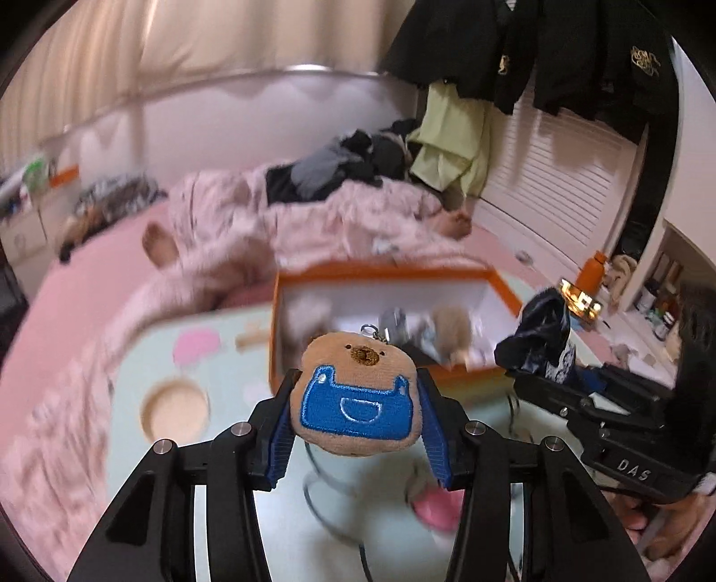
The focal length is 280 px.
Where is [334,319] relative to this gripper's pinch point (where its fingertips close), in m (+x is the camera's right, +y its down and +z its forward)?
(-0.024, -0.020, 0.154)

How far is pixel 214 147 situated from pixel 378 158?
2.530 ft

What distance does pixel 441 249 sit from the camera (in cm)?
50.0

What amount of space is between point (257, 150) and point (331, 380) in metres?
1.352

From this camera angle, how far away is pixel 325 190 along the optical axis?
36.63 inches

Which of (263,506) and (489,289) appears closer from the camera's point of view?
(263,506)

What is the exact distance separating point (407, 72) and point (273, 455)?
4.461 feet

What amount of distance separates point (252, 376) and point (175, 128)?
1.313 m

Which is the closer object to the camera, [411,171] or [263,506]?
[263,506]

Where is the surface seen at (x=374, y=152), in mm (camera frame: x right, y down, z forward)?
(73, -657, 1056)

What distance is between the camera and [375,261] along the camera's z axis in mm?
555

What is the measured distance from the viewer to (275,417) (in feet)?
0.266

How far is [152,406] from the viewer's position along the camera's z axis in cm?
20.2

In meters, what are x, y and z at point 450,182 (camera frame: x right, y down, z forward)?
(0.379, -0.500, 1.004)

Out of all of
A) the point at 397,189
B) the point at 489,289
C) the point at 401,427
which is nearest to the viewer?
the point at 401,427

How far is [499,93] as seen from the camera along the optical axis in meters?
0.561

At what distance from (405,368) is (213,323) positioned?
0.254 meters

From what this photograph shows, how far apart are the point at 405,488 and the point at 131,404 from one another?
0.864 feet

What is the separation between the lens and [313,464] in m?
0.184

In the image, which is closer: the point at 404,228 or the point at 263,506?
the point at 263,506

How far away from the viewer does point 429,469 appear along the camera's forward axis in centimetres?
18.5

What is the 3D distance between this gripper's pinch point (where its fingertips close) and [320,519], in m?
0.122

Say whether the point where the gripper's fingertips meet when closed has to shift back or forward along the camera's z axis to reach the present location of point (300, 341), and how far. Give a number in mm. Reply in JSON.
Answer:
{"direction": "forward", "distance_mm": 109}

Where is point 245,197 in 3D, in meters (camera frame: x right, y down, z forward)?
(-0.274, -0.264, 0.599)

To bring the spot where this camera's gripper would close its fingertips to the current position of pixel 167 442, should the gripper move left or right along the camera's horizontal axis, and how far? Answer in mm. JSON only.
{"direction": "left", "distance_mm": 58}

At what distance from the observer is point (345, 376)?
9.6 cm

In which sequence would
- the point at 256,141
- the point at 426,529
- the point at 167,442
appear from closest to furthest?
the point at 167,442
the point at 426,529
the point at 256,141
